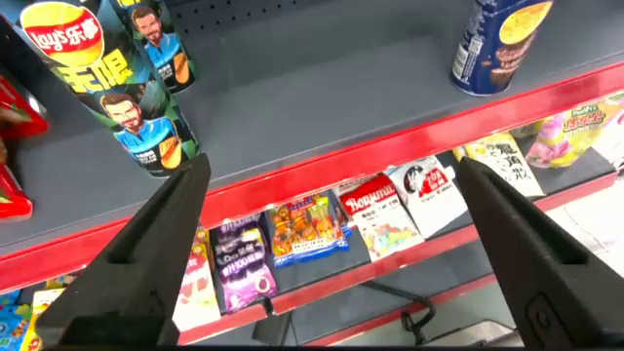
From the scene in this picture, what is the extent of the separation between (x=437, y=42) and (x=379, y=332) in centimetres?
91.9

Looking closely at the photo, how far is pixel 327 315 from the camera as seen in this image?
1.032 metres

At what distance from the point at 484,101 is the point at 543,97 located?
0.245 feet

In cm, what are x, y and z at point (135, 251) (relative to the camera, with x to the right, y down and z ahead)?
(-4.5, 1.8, 8.1)

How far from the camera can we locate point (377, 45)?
0.436 meters

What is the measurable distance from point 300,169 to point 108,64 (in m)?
0.185

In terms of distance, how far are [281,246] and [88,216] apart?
1.353 feet

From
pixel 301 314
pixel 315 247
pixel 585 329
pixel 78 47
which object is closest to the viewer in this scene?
pixel 585 329

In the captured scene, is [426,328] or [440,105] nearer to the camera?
[440,105]

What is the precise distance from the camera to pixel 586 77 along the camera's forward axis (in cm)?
36.7

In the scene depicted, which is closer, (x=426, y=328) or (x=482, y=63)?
(x=482, y=63)

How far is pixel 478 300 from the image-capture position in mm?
1069

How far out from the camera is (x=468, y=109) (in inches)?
13.91

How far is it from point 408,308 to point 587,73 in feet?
2.824

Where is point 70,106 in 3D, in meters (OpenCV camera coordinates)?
(-0.321, -0.100, 0.427)

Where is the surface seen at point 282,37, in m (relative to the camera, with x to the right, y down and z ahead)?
(-0.042, -0.211, 0.470)

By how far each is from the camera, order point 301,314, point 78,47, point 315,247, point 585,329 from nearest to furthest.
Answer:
point 585,329 < point 78,47 < point 315,247 < point 301,314

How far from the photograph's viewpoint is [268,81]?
0.415 metres

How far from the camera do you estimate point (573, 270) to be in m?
0.077

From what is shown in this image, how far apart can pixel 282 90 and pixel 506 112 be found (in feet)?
0.866

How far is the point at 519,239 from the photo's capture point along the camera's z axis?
0.090m

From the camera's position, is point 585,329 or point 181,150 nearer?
point 585,329

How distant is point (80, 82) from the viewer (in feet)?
0.785
